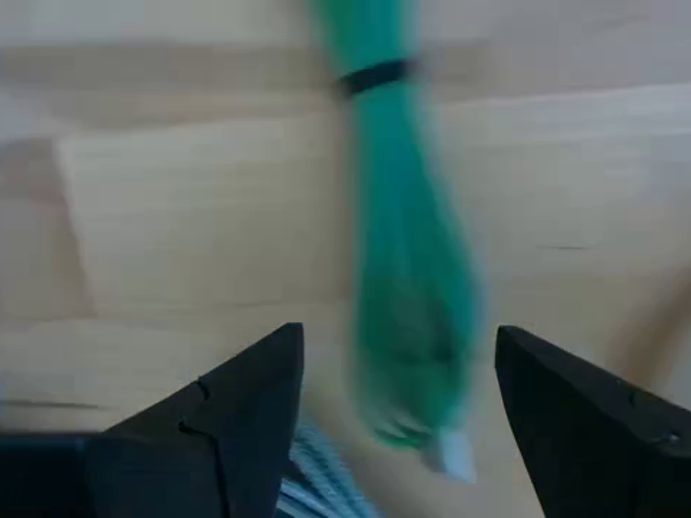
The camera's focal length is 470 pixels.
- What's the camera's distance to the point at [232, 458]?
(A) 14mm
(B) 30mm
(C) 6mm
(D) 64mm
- (D)
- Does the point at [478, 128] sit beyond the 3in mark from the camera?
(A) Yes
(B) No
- (A)
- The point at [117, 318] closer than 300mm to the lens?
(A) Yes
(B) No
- (A)
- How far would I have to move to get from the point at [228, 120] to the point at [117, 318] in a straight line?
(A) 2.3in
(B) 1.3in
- (A)
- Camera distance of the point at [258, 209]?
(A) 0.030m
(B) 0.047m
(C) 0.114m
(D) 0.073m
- (C)
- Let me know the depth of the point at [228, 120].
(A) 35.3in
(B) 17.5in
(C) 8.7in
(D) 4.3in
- (D)
